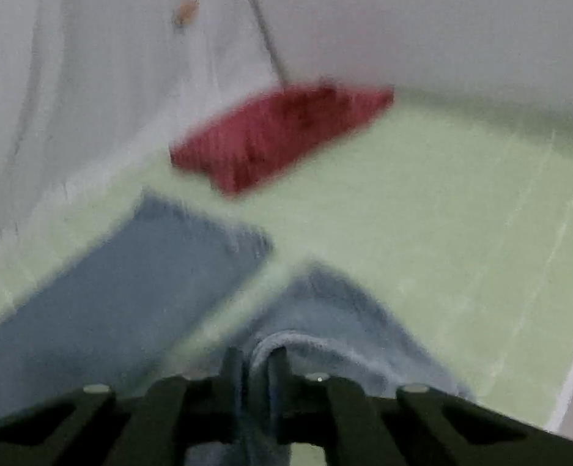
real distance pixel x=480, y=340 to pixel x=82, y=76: 23.8 inches.
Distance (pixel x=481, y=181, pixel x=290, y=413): 16.2 inches.
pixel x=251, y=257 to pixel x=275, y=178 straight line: 5.6 inches.
